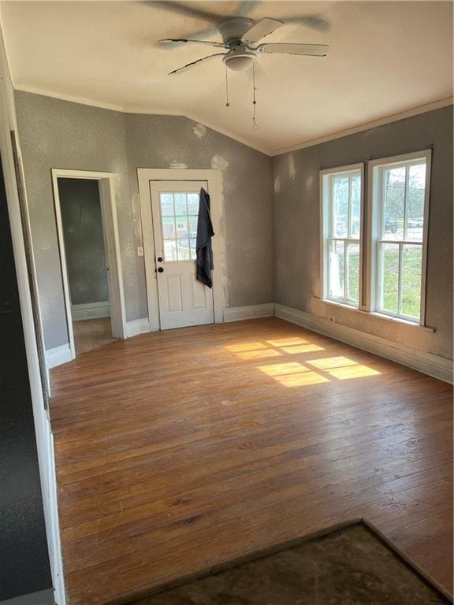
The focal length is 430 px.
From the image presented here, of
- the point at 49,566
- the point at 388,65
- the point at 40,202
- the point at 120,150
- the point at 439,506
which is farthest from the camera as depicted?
the point at 120,150

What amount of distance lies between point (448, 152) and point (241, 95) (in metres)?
2.30

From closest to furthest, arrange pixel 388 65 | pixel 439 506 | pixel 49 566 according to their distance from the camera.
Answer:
pixel 49 566, pixel 439 506, pixel 388 65

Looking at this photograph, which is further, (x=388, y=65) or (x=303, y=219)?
(x=303, y=219)

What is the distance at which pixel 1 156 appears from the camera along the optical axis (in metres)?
1.45

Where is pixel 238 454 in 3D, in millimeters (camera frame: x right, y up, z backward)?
(76, -1008, -2852)

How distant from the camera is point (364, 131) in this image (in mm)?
4559

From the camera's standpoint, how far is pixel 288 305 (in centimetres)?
636

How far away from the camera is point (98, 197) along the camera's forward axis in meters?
6.98

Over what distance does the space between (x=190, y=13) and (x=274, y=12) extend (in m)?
0.60

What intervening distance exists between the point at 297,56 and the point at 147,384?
10.6 feet

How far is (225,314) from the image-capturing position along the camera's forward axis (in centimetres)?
643

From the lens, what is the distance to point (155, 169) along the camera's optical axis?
5660mm

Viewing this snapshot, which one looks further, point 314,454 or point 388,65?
point 388,65

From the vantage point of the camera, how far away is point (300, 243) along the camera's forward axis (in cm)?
590

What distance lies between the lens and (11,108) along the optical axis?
3.55 m

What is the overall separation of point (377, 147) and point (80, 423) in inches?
152

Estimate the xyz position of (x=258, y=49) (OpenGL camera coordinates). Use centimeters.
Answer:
(23, 183, -310)

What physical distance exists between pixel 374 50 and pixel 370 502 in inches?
126

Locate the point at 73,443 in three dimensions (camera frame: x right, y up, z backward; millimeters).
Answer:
(-1092, -1008, -3057)

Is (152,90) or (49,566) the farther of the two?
(152,90)

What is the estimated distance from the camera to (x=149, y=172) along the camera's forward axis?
5.63 metres

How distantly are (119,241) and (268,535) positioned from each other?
4210 mm
